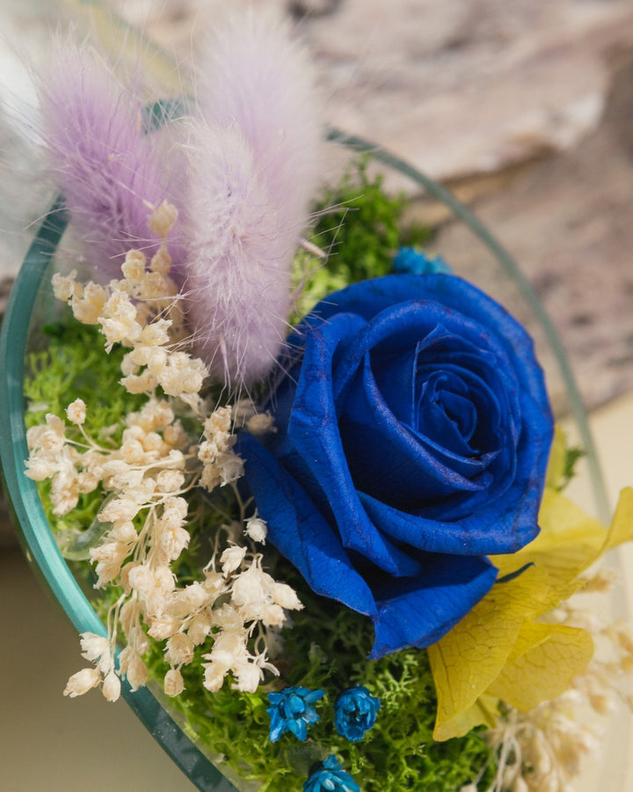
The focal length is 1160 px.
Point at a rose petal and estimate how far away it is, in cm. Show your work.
Pixel: (331, 451)
Opposite edges: (308, 337), (387, 571)
Apparent size = sqrt((387 - 308)^2 + (571 - 337)^2) = 247 px
Physical size: about 3.1 cm
Depth = focal length * physical size / apparent size = 1160 * 3.1 / 247 = 14.6 cm
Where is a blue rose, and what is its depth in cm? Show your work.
Pixel: (405, 451)
Opposite edges: (376, 656), (426, 276)
Apparent size = sqrt((426 - 376)^2 + (656 - 276)^2) = 383 px
Physical size: about 5.1 cm
Depth = focal length * physical size / apparent size = 1160 * 5.1 / 383 = 15.4 cm
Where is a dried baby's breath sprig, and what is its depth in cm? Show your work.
Pixel: (161, 496)
Opposite edges: (154, 215), (207, 686)
Apparent size = sqrt((207 - 154)^2 + (686 - 215)^2) = 474 px
Physical size: about 6.2 cm
Depth = focal length * physical size / apparent size = 1160 * 6.2 / 474 = 15.2 cm
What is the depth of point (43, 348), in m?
0.17
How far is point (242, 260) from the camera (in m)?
0.15
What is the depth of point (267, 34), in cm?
16.4
